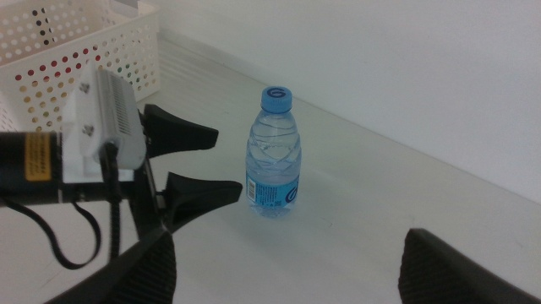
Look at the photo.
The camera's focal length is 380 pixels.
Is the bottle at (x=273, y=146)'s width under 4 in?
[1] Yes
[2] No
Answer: 1
